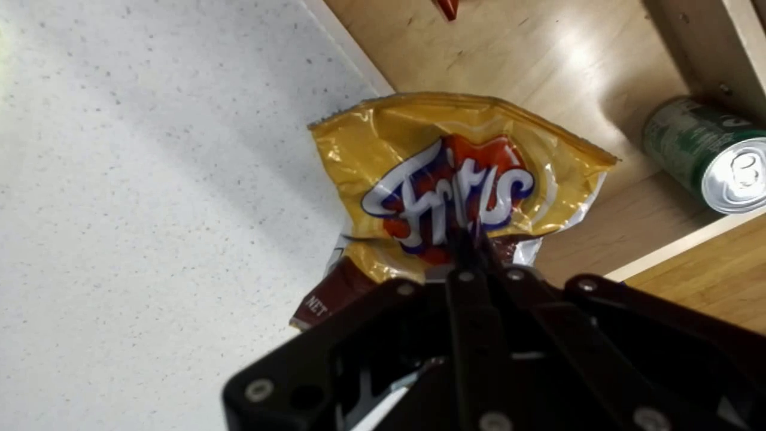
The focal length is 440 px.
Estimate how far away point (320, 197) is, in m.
0.267
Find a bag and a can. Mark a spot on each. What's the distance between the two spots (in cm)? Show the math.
Bag: pixel (407, 191), depth ~ 16.7 cm
Can: pixel (706, 150), depth ~ 30.4 cm
Gap in the image plane ~ 21.7 cm
Depth gap = 30.4 - 16.7 = 13.7 cm
Total distance = sqrt(gap in the image plane**2 + depth gap**2) = sqrt(21.7**2 + 13.7**2) = 25.7 cm
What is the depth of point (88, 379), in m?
0.368
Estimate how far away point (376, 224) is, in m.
0.172
